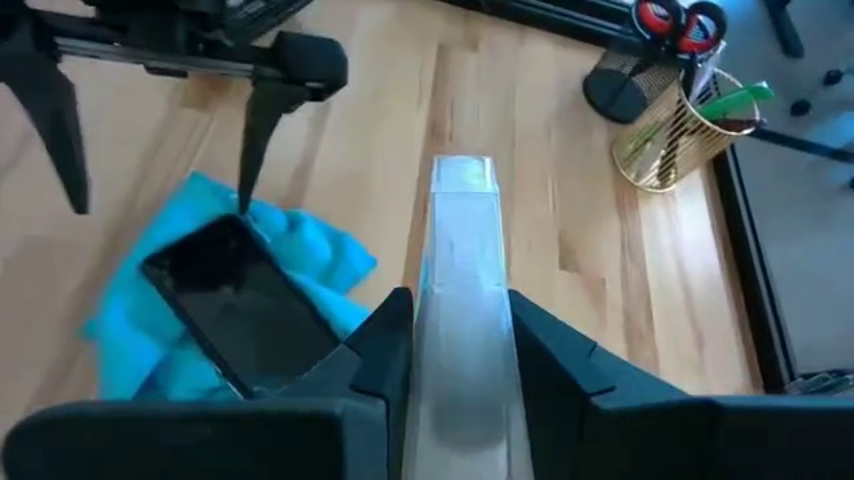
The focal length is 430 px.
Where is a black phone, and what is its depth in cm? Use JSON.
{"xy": [259, 328], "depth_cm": 29.5}
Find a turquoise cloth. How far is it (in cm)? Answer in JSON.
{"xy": [155, 366], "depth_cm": 26.4}
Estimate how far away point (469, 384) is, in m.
0.080
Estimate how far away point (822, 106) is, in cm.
212.5
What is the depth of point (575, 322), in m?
0.378
